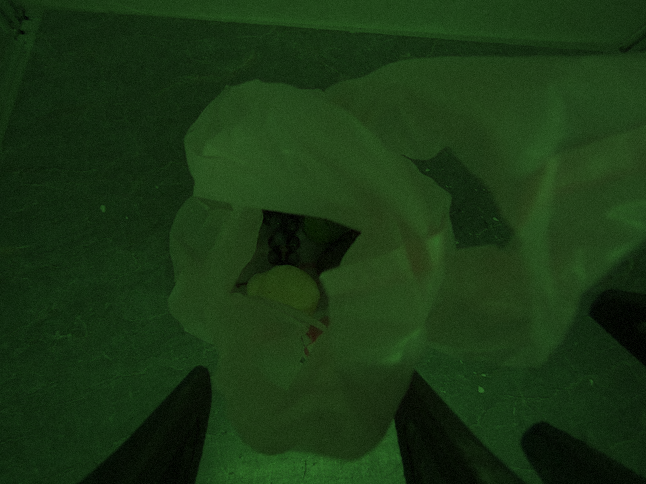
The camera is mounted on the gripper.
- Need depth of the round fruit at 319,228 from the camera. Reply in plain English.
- It's about 33.3 centimeters away.
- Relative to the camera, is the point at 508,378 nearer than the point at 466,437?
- nope
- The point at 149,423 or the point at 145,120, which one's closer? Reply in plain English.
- That's the point at 149,423.
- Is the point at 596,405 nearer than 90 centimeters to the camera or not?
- yep
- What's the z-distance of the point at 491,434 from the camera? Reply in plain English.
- About 35.5 centimeters from the camera.
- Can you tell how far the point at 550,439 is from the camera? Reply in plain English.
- That's 9.0 centimeters.
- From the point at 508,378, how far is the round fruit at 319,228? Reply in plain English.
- Estimated: 30.5 centimeters.
